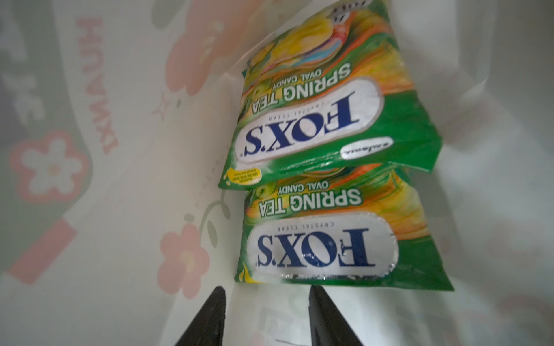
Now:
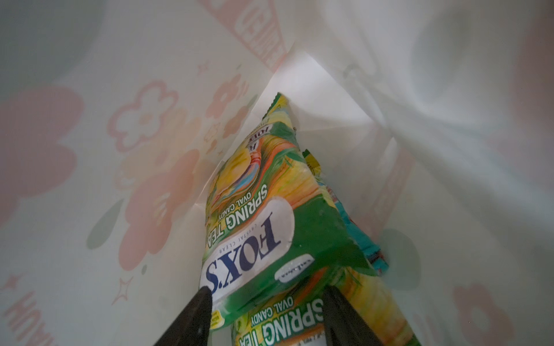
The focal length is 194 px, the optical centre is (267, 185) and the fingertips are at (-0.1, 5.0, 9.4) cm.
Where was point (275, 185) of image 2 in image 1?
[365, 65]
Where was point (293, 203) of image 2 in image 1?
[385, 89]
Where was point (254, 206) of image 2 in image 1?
[323, 84]
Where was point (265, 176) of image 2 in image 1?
[351, 55]
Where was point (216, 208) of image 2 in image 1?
[270, 77]
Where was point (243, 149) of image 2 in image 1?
[321, 19]
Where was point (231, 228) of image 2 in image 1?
[289, 100]
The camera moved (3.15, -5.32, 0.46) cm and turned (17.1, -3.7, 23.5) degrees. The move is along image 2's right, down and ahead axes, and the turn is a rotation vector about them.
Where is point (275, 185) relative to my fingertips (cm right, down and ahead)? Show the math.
In image 1: (365, 65)
Lens distortion: small
Without the rotation = (365, 65) rotated by (-17.1, 3.7, -23.5) degrees = (326, 105)
Parallax in y = 105 - 185 = -80 px
Pixels from centre = 105 - 185 = -80 px
Depth = (focal length · move down - pixels from centre · move ahead) / parallax = (194 · (-5.32) - (-80) · 0.46) / (-80) = (-1032.08 - (-36.8)) / (-80) = -995.28 / (-80) = 12.4 cm
Right of the camera = (x - centre x) · depth / focal length = (275 - 267) · 12.4 / 194 = 0.5 cm
Down from the camera = (y - centre y) · depth / focal length = (185 - 185) · 12.4 / 194 = 0.0 cm
From the fingertips = (right, down, depth) - fingertips = (0.5, 0.0, 12.4) - (-0.1, 5.0, 9.4) = (0.6, -5.0, 3.0) cm
If I closed now, would that point be between the fingertips? no
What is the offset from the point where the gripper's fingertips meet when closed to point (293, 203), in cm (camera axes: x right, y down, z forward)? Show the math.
In image 1: (385, 89)
Lens distortion: small
Without the rotation = (385, 89) rotated by (-17.1, 3.7, -23.5) degrees = (353, 114)
Parallax in y = 114 - 203 = -89 px
Pixels from centre = 114 - 185 = -71 px
Depth = (focal length · move down - pixels from centre · move ahead) / parallax = (194 · (-5.32) - (-71) · 0.46) / (-89) = (-1032.08 - (-32.66)) / (-89) = -999.42 / (-89) = 11.2 cm
Right of the camera = (x - centre x) · depth / focal length = (293 - 267) · 11.2 / 194 = 1.5 cm
Down from the camera = (y - centre y) · depth / focal length = (203 - 185) · 11.2 / 194 = 1.0 cm
From the fingertips = (right, down, depth) - fingertips = (1.5, 1.0, 11.2) - (-0.1, 5.0, 9.4) = (1.6, -4.0, 1.8) cm
If I closed now, would that point be between the fingertips? no
